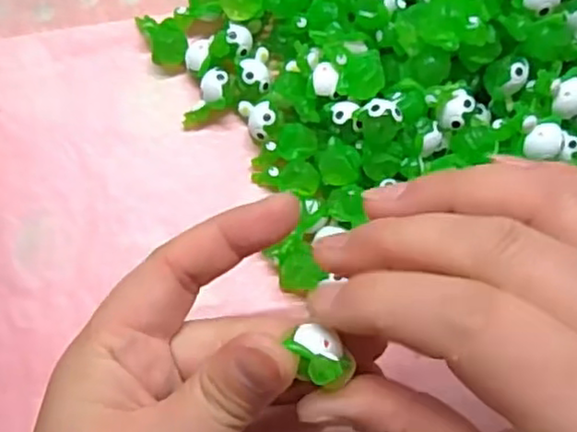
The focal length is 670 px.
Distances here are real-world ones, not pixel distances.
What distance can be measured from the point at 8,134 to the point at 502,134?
0.652 ft

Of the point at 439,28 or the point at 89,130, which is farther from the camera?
the point at 89,130

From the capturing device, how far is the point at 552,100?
0.876 ft

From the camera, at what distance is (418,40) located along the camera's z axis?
10.07 inches

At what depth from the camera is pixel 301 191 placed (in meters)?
0.27

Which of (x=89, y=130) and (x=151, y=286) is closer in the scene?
(x=151, y=286)

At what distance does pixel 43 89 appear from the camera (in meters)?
0.28

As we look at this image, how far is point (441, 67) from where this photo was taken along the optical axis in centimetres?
26.0

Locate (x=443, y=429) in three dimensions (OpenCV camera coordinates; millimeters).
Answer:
(41, 58, 179)

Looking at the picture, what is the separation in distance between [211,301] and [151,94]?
3.63 inches

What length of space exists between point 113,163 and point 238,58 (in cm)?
6.6

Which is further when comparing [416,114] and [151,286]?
[416,114]

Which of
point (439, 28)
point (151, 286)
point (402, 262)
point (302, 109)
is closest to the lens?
point (402, 262)

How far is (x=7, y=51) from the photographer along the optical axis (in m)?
0.29

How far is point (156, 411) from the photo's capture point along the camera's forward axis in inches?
7.31

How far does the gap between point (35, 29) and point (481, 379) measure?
0.782 feet

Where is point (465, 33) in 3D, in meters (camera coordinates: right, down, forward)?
(0.061, -0.063, 0.253)

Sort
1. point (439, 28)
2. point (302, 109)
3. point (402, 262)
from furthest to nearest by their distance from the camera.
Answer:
point (302, 109) → point (439, 28) → point (402, 262)

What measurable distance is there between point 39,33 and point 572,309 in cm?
23.9

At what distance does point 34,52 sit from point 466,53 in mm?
176

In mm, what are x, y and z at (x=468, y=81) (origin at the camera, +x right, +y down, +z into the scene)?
(67, -49, 270)

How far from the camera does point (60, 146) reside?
0.28 meters

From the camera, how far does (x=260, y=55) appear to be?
0.28 m
